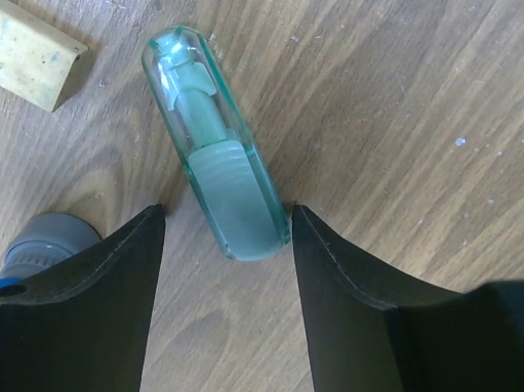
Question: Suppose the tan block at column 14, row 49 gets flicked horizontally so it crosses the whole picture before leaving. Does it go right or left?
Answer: right

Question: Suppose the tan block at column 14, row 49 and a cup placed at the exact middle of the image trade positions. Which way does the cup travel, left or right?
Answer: left

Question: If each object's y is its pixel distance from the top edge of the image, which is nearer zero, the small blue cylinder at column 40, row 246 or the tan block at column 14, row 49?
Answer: the tan block

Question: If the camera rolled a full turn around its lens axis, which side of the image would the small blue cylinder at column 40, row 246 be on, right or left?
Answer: left

